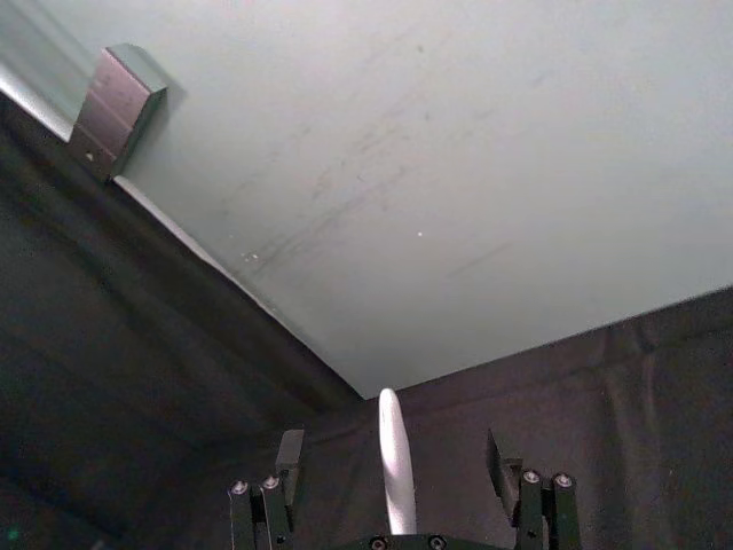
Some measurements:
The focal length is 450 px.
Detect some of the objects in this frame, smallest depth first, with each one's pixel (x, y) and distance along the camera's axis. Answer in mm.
black curtain: [639, 410], 289 mm
metal block: [125, 91], 705 mm
black curtain: [124, 354], 870 mm

